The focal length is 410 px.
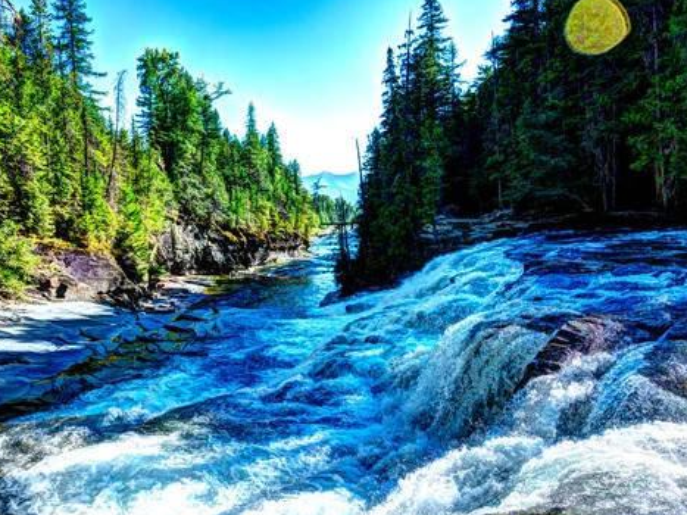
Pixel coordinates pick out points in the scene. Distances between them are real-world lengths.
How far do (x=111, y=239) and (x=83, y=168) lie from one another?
7.31m

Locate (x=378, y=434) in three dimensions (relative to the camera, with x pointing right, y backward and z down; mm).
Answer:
(696, -8451, 3601)

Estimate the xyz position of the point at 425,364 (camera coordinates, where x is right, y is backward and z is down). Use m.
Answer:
(1.93, -9.95, 2.53)

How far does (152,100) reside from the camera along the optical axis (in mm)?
43973

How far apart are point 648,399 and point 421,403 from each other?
434 centimetres

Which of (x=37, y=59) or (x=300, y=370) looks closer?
(x=300, y=370)

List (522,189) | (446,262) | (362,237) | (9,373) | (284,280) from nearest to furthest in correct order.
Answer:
1. (9,373)
2. (446,262)
3. (522,189)
4. (362,237)
5. (284,280)

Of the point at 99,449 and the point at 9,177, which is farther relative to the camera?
the point at 9,177

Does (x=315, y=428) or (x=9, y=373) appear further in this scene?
(x=9, y=373)

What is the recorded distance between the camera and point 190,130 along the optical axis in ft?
150

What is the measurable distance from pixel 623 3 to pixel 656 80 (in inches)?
307

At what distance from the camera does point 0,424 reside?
28.0 feet

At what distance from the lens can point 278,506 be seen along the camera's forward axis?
19.2 ft

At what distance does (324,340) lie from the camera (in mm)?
14728

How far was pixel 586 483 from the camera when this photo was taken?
4.11 m

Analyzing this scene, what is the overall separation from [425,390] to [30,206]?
73.5 feet

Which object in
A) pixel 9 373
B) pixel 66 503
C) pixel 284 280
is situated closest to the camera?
pixel 66 503

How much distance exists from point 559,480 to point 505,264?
12.7m

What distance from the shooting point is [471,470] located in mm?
5657

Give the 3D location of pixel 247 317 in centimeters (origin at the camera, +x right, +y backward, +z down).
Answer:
(-531, -2242, 328)

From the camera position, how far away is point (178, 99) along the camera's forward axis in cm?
4512

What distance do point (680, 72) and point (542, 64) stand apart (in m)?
15.0

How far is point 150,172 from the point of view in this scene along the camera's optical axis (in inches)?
1429
